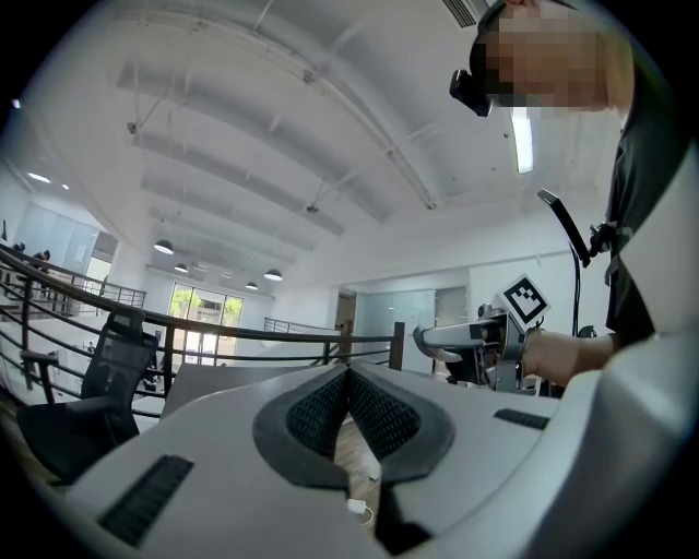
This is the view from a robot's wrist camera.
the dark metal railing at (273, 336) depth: 136.1 cm
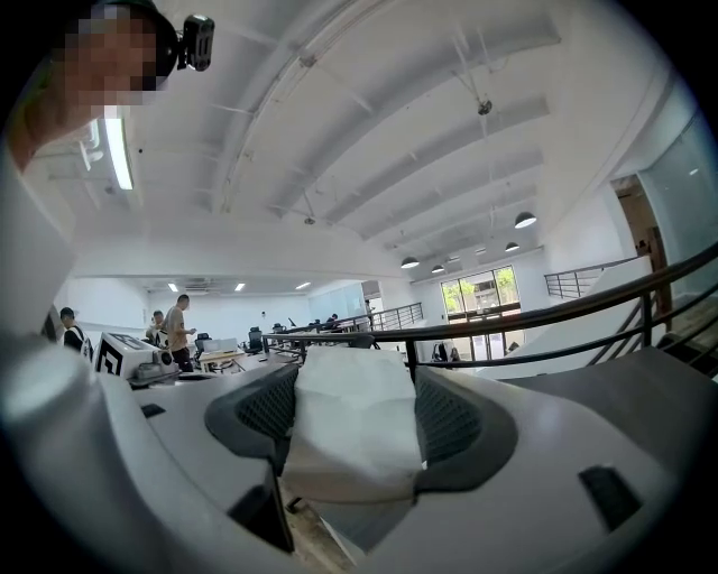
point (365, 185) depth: 348.0 cm
